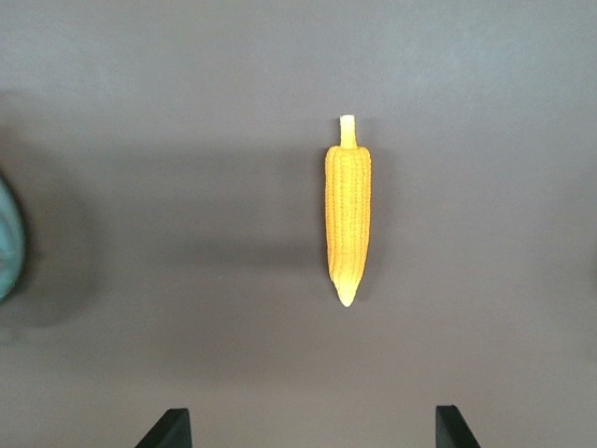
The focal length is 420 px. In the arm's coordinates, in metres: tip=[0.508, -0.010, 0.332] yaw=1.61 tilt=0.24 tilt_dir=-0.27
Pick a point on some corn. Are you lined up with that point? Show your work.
Corn: at (347, 210)
Going straight down, the gripper lands at: (349, 223)
Gap right in the picture ≈ -0.001 m
Gap up in the picture ≈ 0.014 m
Picture right, in the arm's axes = (cos(yaw), sin(yaw)) = (cos(1.61), sin(1.61)) = (-0.039, 0.999)
Picture up, in the arm's axes = (-sin(yaw), cos(yaw)) = (-0.999, -0.039)
Move = gap right * picture right + gap up * picture up = -0.001 * (-0.039, 0.999) + 0.014 * (-0.999, -0.039) = (-0.014, -0.002) m
Target = tip + move = (0.508, -0.010) + (-0.014, -0.002) = (0.494, -0.012) m
Distance to move = sqrt((-0.014)^2 + (-0.002)^2) = 0.014 m
Lined up (within 0.02 m)? 0.014 < 0.02, so yes
